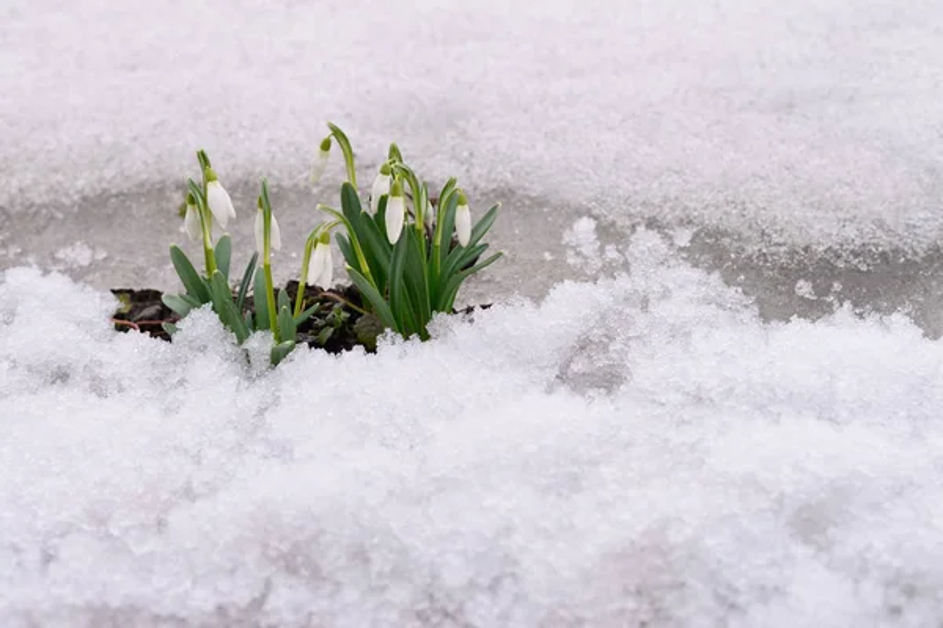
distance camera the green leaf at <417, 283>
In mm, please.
Roughly 620 mm

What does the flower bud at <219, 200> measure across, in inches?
Roughly 0.4 in

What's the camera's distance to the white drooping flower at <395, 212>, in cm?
Roughly 56.5 cm

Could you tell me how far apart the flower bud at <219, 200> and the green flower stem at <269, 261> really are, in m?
Roughly 0.053 m

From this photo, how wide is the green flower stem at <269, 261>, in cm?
Roughly 0.3 cm

